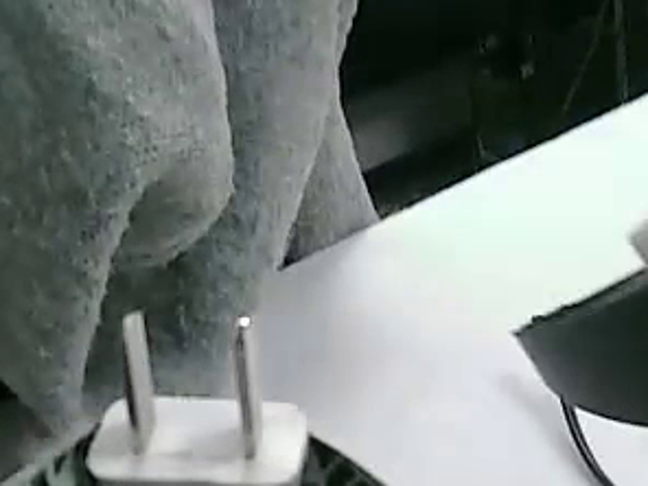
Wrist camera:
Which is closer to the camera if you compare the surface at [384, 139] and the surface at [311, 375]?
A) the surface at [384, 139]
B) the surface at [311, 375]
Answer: B
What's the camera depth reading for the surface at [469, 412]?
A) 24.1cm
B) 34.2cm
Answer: B
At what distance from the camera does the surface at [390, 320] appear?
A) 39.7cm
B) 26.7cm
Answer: A
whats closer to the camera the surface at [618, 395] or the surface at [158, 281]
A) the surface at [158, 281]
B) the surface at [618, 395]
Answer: B
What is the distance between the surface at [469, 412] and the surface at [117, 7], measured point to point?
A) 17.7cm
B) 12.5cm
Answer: A
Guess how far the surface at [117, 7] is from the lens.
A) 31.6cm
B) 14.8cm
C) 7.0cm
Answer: A
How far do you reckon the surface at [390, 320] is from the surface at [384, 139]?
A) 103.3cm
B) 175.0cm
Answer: B
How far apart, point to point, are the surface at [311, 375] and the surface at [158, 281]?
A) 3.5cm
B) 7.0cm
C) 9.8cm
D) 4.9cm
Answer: B
